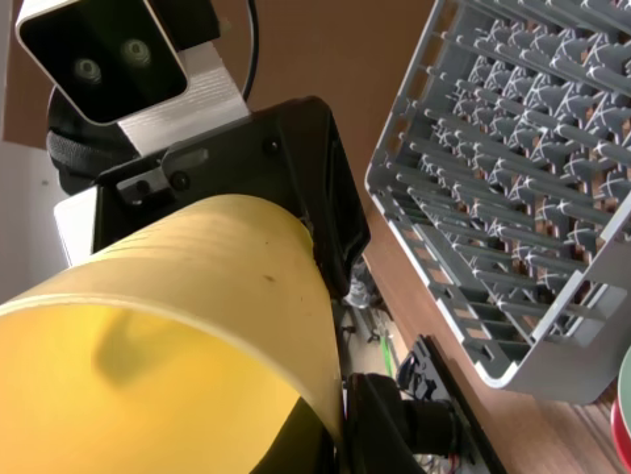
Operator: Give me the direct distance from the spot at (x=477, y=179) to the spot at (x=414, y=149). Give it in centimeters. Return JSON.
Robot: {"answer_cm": 13}
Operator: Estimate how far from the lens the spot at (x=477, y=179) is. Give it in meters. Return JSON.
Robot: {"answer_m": 0.55}
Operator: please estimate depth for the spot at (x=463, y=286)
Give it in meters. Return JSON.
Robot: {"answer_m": 0.50}
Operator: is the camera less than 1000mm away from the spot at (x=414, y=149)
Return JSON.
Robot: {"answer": true}
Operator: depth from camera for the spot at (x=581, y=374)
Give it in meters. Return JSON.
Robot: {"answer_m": 0.35}
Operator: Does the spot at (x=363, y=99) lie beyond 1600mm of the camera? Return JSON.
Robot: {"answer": false}
